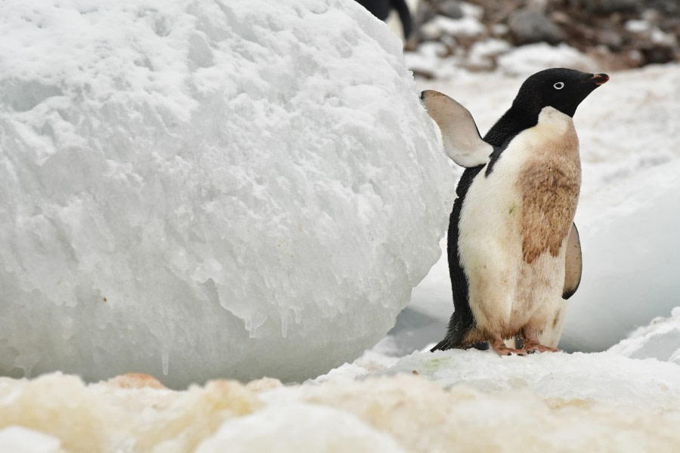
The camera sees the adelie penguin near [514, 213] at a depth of 2.53 m.
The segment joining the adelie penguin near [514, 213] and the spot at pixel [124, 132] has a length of 0.85 m.
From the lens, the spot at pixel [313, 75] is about 2.35 m away.
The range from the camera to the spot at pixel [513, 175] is 2.55 m.
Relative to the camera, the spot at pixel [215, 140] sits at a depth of 2.21 m.
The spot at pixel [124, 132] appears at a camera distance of 2.17 m.
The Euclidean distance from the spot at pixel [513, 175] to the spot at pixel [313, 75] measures 0.50 m.
